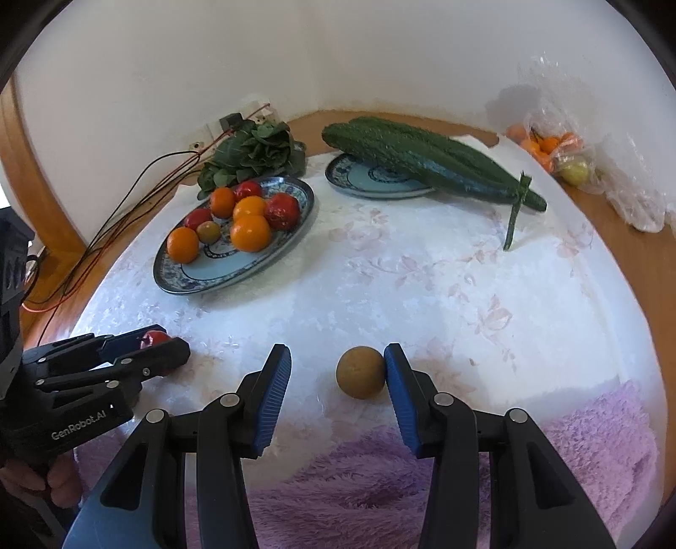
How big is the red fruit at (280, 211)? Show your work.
Physical size ≈ 3.0 cm
Edges: (265, 207), (300, 216)
Apparent size = √((300 - 265)² + (216 - 207)²) = 36 px
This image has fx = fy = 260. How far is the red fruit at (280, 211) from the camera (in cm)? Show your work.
Distance = focal length · physical size / apparent size = 260 · 3.0 / 36 = 21.7 cm
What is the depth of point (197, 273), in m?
0.21
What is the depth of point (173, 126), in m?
0.45
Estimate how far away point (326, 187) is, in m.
0.27
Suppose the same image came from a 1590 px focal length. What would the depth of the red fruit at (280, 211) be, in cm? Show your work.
Distance = focal length · physical size / apparent size = 1590 · 3.0 / 36 = 132.5 cm
